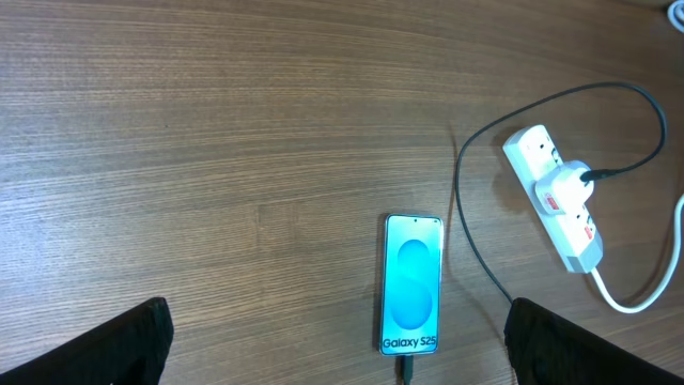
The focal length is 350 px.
> What is the direct line distance between the point at (141, 39) and the point at (429, 66)? Measure in inches. Format: JSON
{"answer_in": 11.7}
> What's the depth to the point at (141, 39)? Measure in inches. Format: JSON
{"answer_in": 11.8}
> Which one is deeper in the image, the point at (239, 46) or the point at (429, 66)? Format: JSON
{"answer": "point at (429, 66)"}
> what is the distance from camera to the point at (452, 149) minus the distance to the point at (153, 191)
Measure in inches. Format: JSON
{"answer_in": 4.6}
> Looking at this photo, what's the depth of the point at (73, 32)? Measure in inches. Format: JSON
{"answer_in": 11.1}
> What distance separates the point at (289, 291) from the camera? Measure in inches. Format: JSON
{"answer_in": 13.0}
